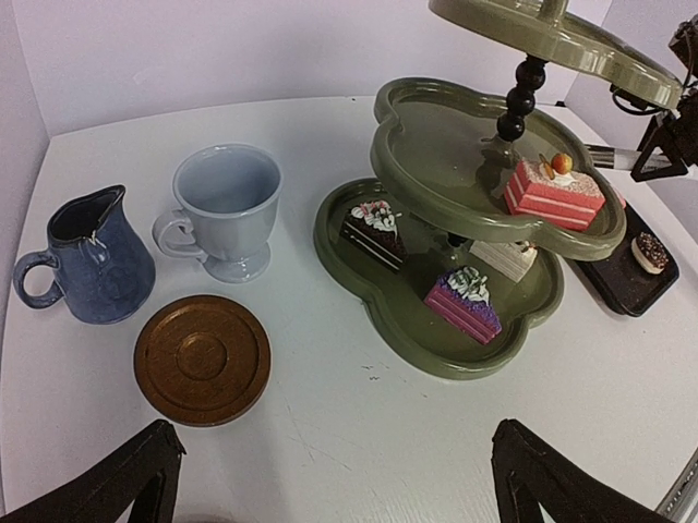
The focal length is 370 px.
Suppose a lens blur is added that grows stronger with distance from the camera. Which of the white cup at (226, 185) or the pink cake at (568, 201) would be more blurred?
The white cup

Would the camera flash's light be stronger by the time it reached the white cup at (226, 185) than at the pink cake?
No

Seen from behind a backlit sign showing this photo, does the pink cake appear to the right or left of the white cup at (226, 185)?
Left

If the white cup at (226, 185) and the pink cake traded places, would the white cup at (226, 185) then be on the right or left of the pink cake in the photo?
Right

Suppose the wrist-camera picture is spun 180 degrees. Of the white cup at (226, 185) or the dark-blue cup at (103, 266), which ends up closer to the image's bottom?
The white cup

